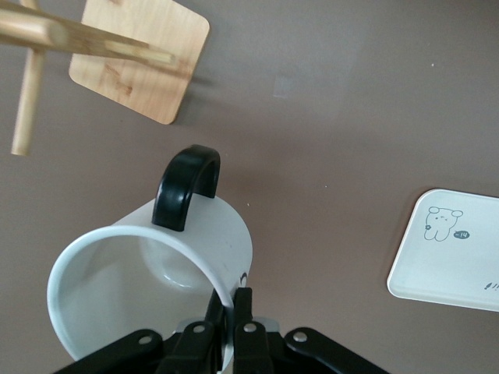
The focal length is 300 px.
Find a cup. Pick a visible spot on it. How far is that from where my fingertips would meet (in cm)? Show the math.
Where the fingertips would meet: pixel (233, 304), depth ≈ 16.4 cm
Cup: pixel (137, 273), depth ≈ 21.1 cm
Ahead = object depth - fingertip depth = 21.1 - 16.4 = 4.7 cm
Right of the fingertips ≈ -7.0 cm
Down from the fingertips ≈ -0.4 cm
Total distance = √(ahead² + right² + down²) = √(4.7² + (-7.0)² + (-0.4)²) = 8.4 cm
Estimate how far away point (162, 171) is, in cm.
48.9
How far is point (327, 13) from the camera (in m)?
0.407
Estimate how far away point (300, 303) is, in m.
0.576
